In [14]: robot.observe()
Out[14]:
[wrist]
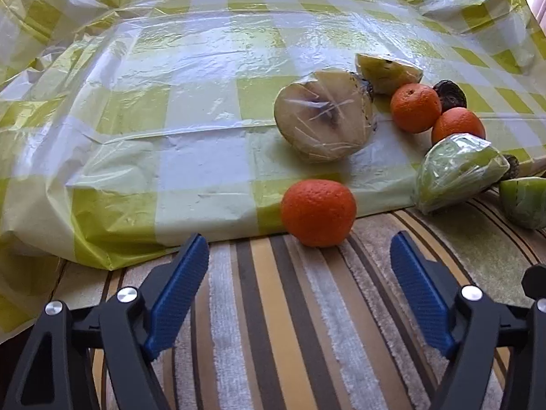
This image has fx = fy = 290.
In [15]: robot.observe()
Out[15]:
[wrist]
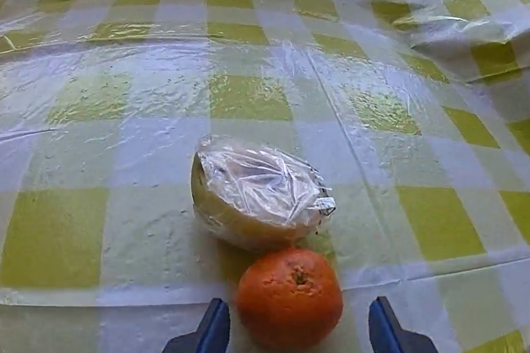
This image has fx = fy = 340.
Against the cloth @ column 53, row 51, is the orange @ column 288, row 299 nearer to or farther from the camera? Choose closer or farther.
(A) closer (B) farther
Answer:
A
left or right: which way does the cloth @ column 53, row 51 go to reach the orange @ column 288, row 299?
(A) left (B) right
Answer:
B
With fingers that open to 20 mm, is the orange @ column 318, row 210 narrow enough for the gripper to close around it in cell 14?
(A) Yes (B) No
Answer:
B
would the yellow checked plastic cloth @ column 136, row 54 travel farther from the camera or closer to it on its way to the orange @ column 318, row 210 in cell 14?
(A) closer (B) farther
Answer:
A
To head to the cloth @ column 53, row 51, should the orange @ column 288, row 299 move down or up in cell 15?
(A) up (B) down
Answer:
A
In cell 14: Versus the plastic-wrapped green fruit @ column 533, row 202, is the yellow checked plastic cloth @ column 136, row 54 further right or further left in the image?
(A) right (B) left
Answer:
B
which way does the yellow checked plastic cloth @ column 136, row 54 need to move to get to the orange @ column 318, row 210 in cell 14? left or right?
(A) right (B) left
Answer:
A
